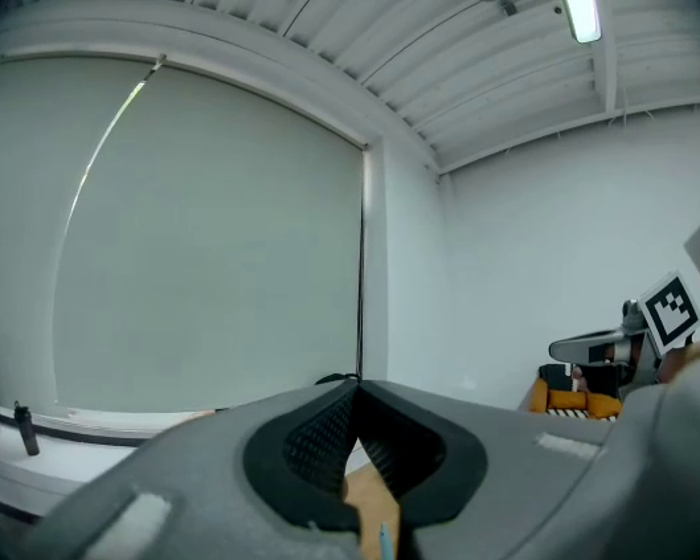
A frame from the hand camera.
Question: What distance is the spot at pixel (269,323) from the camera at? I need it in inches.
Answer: Roughly 39 in.

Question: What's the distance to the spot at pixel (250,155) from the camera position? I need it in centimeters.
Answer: Roughly 99 cm.

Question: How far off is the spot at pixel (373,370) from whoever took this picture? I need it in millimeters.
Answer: Roughly 1286 mm.

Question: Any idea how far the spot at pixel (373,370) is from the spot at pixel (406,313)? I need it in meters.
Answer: Roughly 0.46 m.

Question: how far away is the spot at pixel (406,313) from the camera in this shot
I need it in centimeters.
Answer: Roughly 138 cm.

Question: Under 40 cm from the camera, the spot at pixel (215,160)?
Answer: No.

